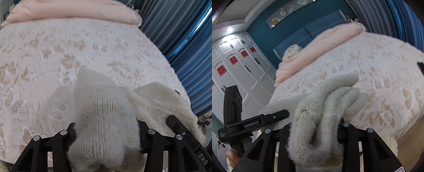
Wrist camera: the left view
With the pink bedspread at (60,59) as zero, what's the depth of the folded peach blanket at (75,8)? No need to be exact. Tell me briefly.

11 inches more distance.

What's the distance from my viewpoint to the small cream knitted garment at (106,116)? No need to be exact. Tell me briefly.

Roughly 3 inches from the viewpoint.

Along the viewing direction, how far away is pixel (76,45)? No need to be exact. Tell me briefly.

Estimated at 21 inches.

